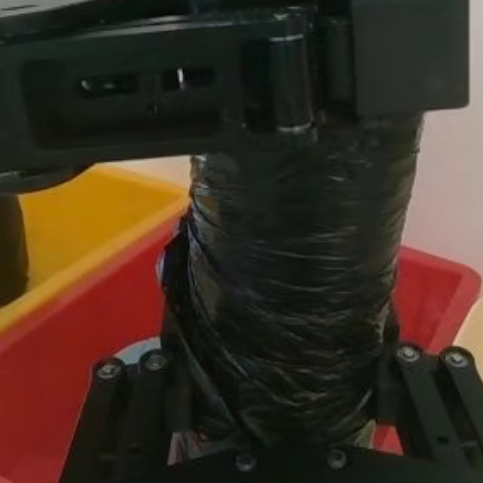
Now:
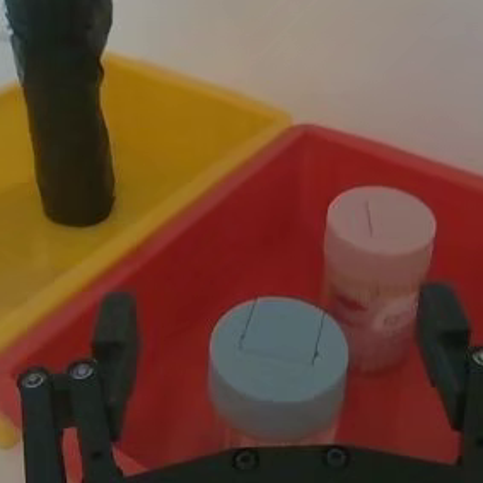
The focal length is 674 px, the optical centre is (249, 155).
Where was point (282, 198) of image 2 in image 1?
hidden
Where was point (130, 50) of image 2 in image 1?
hidden
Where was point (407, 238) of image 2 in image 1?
hidden
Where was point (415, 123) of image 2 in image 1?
hidden
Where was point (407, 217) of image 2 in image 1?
hidden
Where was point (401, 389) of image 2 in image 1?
hidden
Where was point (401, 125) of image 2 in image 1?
hidden
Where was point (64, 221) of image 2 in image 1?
out of view
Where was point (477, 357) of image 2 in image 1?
on the gripper
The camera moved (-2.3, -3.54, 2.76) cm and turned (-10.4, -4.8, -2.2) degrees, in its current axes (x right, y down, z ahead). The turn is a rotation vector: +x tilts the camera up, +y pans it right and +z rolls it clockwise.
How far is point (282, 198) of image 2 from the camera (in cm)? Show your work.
Same point in image 1: hidden, so can't triangulate
Estimated depth ≈ 42.6 cm
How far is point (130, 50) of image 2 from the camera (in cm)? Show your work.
Same point in image 1: hidden, so can't triangulate
Estimated depth ≈ 58.7 cm
